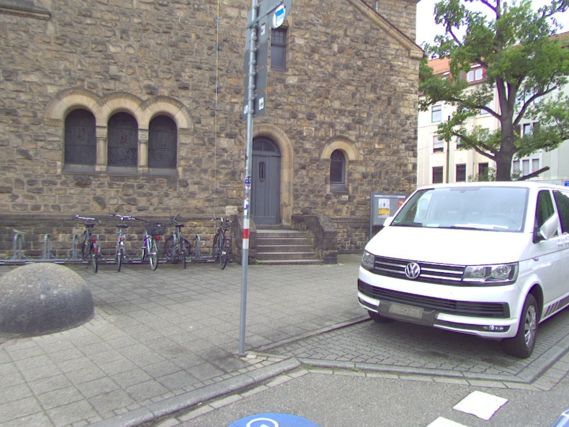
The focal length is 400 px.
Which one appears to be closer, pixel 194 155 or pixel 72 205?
pixel 72 205

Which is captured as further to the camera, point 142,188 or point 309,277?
point 142,188

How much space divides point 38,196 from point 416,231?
869 centimetres

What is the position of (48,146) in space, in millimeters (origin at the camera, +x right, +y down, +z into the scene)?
(-5743, -1579, 9364)

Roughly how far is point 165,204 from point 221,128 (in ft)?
8.26

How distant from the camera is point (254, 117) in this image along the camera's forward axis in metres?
4.19

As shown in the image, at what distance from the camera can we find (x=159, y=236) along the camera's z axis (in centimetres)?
862

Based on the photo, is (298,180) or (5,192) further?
(298,180)

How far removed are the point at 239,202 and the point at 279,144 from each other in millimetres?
2727

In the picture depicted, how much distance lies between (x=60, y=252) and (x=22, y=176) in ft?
6.51

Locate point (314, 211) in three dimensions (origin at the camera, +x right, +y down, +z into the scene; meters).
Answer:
(0.95, -0.04, 13.11)

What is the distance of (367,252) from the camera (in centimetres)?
523

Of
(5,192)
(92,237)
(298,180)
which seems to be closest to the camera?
(92,237)

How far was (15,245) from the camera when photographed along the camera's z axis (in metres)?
9.01

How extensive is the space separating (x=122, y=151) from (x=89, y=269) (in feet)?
11.0

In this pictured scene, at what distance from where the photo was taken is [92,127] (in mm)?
10121

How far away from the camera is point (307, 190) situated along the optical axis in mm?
13007

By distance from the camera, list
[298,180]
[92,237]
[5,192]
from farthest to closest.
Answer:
1. [298,180]
2. [5,192]
3. [92,237]

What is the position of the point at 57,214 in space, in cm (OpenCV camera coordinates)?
(-553, 3, 939)

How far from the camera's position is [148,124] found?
1065 cm

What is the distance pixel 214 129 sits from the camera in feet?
35.7

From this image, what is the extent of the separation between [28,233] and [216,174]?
4821mm

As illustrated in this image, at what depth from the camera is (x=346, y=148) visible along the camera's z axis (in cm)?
1351
